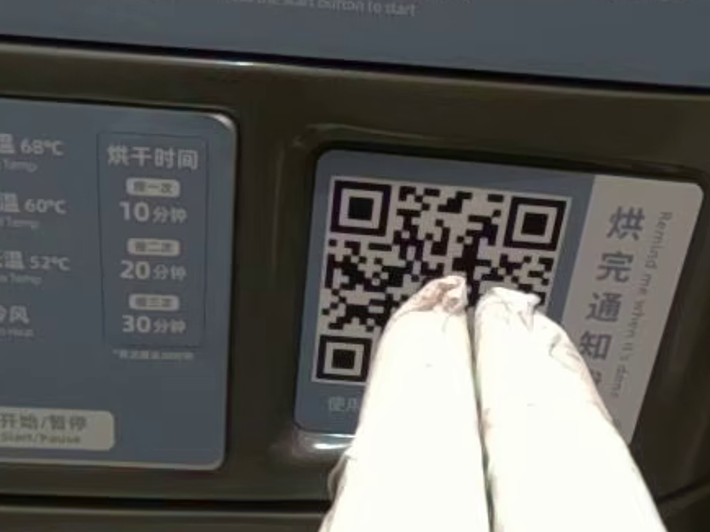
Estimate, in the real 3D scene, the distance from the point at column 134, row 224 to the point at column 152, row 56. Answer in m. 0.042 metres
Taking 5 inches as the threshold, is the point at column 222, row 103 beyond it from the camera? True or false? true
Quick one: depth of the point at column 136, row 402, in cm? 29.2 centimetres
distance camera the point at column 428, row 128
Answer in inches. 10.5 inches
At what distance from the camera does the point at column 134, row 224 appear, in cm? 26.8 centimetres
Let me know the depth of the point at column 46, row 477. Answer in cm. 30.4 centimetres
